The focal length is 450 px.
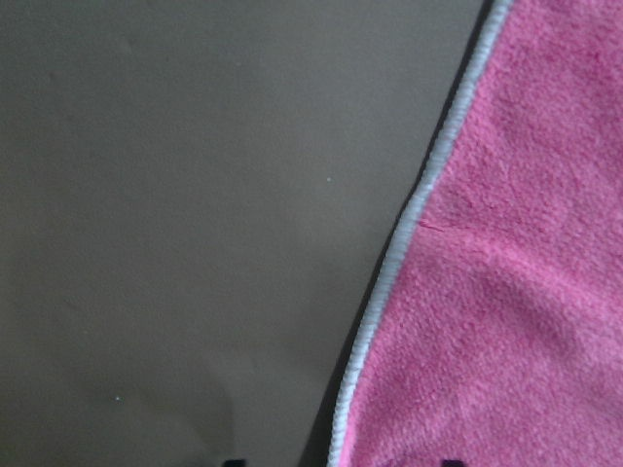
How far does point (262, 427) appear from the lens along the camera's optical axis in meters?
0.171

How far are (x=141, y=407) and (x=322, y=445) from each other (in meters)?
0.070

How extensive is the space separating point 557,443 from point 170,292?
0.158 meters

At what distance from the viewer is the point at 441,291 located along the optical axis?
0.168 metres

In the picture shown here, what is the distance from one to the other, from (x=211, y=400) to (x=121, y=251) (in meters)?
0.065

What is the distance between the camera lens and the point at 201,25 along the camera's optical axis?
0.166 metres

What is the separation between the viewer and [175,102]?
0.167 meters

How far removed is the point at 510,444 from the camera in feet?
0.566

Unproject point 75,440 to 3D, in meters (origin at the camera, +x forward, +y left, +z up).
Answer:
(0.170, 0.089, -0.077)

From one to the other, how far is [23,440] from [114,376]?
43 mm

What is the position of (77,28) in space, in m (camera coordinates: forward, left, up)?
(0.165, 0.086, 0.076)

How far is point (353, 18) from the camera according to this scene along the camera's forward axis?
167 mm

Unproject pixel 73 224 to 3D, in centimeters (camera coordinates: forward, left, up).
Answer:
(16.7, 8.8, 0.4)

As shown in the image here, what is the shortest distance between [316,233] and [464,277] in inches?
2.25

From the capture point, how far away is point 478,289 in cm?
16.8

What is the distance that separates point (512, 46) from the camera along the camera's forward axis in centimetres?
16.6

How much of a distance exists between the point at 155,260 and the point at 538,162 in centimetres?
14.7

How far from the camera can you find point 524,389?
6.74 inches
